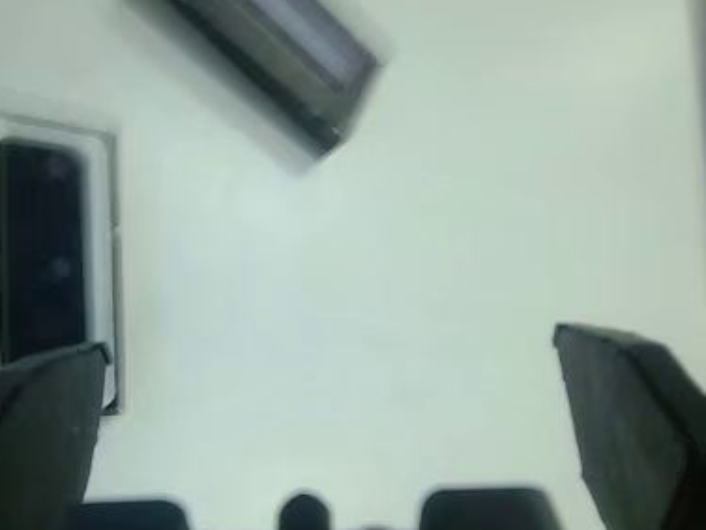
Input: Distance of point (364, 439) from the lens? Tell me briefly.
Output: It's 12.0 inches away.
Input: Give an estimate of the distance between point (175, 132) and point (231, 27). Tell me briefly.
Output: I get 2.2 inches.
Input: How far from the camera would you say point (231, 27) is? Tell me briefly.
Output: I'd estimate 11.3 inches.
Input: distance from camera to point (27, 229)? Tell me briefly.
Output: Close to 8.2 inches.
